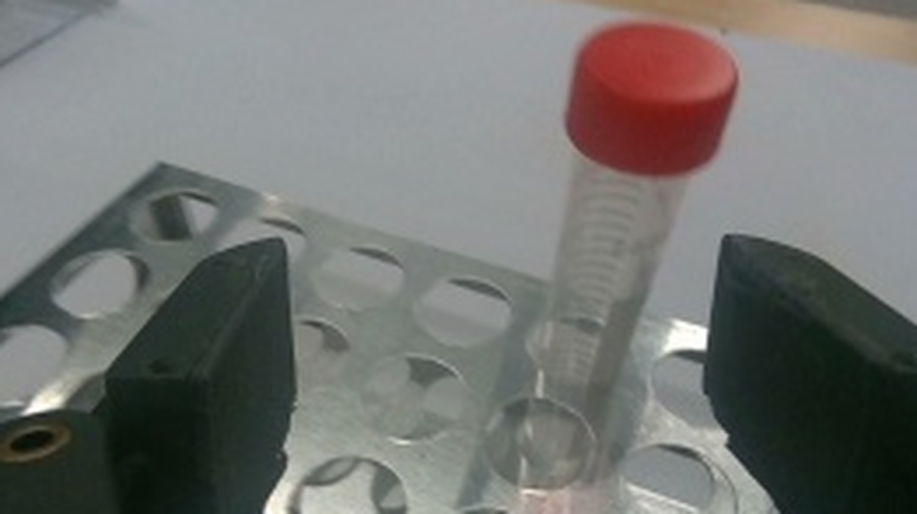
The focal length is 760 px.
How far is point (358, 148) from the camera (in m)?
0.314
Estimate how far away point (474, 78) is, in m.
0.355
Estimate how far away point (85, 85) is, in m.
0.347
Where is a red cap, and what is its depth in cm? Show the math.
Position in the image: (656, 75)
Edges: (576, 80), (725, 117)
Span in the image = √((725 − 576)² + (117 − 80)²) = 154 px
Real span ≈ 1.9 cm
Distance = focal length × real span / span in the image = 760 × 1.9 / 154 = 9.4 cm
